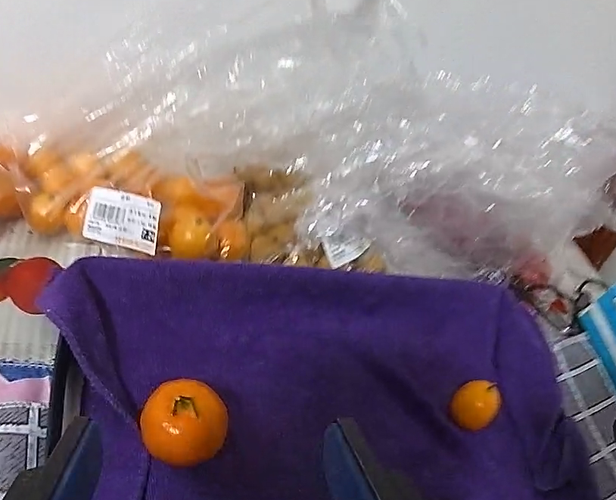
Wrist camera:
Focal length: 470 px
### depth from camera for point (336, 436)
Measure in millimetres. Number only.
102

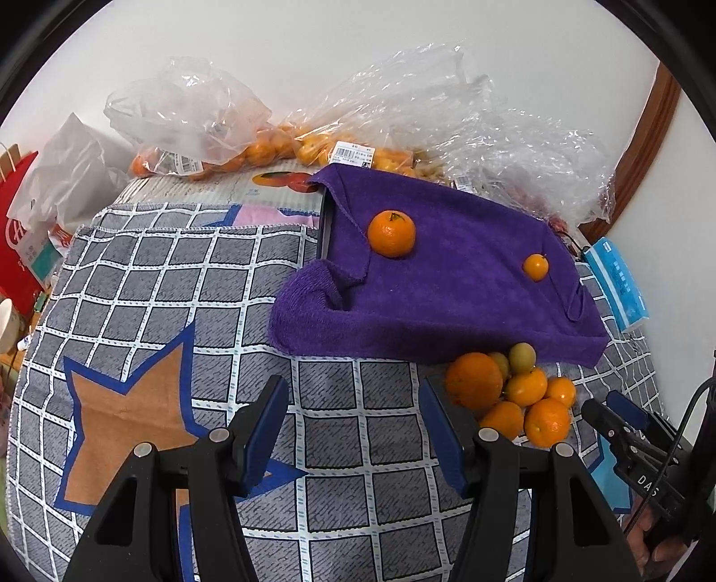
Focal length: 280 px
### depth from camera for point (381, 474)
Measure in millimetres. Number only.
144

